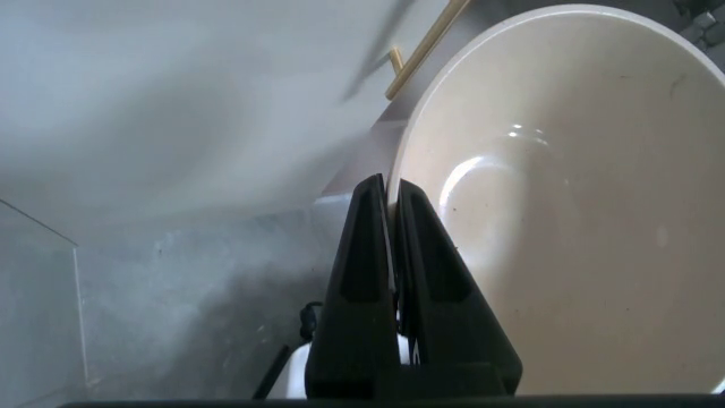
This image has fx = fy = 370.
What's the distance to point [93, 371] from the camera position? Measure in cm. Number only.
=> 63.2
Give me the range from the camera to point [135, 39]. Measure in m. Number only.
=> 0.215
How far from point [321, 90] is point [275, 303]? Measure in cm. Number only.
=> 56.5
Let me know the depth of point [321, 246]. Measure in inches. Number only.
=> 33.8
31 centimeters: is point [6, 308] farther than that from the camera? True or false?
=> True.
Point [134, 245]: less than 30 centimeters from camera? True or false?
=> False.
